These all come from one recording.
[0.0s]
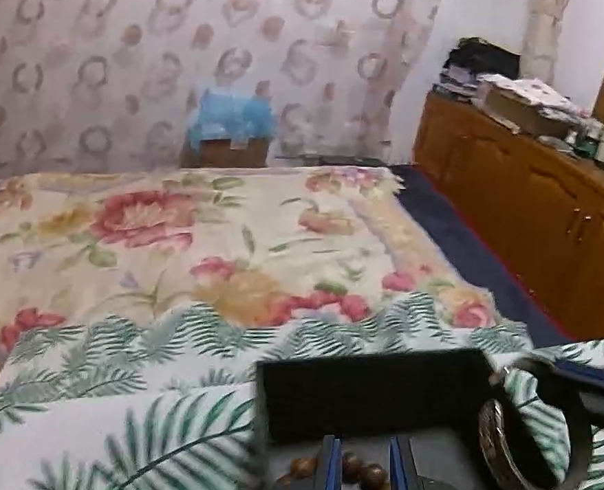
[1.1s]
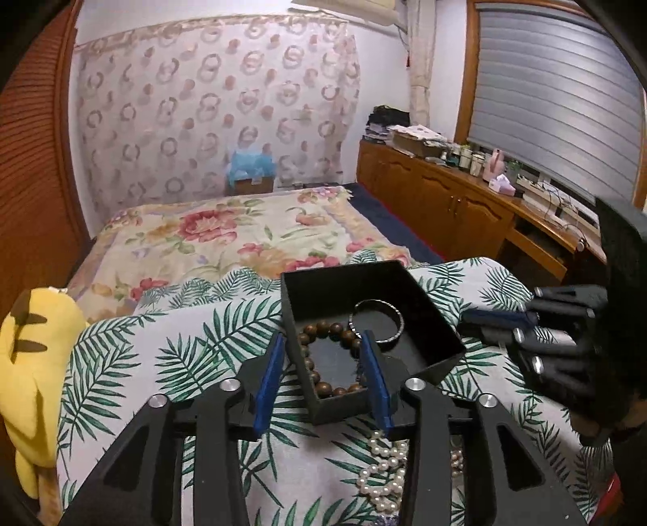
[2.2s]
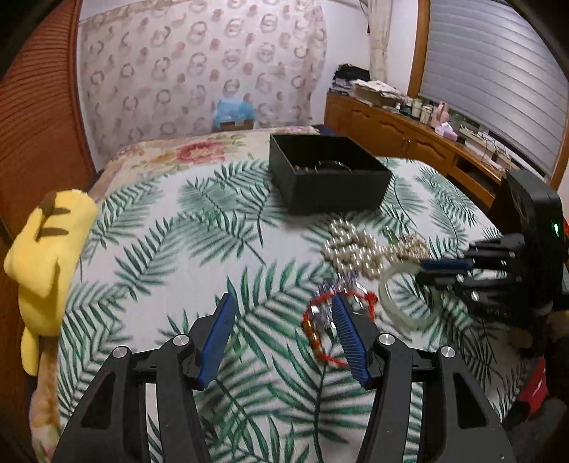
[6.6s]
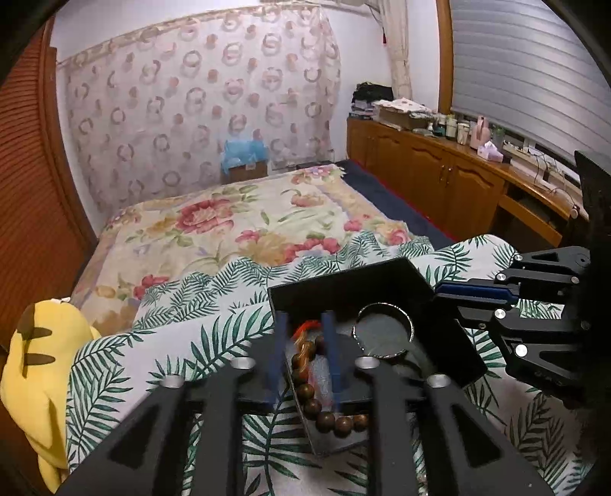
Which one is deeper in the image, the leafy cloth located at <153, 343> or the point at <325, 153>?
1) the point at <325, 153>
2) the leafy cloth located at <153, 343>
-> 1
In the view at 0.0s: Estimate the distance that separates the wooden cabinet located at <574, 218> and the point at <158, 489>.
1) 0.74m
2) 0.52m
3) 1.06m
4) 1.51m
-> 4
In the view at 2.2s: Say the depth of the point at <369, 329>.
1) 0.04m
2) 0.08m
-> 2
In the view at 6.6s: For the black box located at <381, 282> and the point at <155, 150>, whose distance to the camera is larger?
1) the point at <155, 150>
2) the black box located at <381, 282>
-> 1
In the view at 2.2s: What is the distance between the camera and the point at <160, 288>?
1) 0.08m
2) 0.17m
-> 2
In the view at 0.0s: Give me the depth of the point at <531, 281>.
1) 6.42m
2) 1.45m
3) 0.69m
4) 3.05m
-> 2
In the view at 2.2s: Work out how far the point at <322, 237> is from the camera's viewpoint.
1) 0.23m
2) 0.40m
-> 1
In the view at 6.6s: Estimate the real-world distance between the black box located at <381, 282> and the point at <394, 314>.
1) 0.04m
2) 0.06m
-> 1
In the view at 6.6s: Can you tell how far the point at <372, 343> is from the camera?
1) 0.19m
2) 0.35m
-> 1
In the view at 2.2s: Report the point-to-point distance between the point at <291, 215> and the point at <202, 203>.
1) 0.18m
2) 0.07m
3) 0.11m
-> 3
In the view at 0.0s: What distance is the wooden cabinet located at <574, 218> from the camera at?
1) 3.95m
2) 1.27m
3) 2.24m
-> 2
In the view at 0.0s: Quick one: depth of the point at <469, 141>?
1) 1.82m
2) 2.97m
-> 1
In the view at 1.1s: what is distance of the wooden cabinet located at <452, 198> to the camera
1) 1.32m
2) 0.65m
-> 1
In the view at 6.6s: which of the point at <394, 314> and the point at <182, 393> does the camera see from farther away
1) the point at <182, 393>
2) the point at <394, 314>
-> 2
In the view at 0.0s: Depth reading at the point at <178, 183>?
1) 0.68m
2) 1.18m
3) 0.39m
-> 2
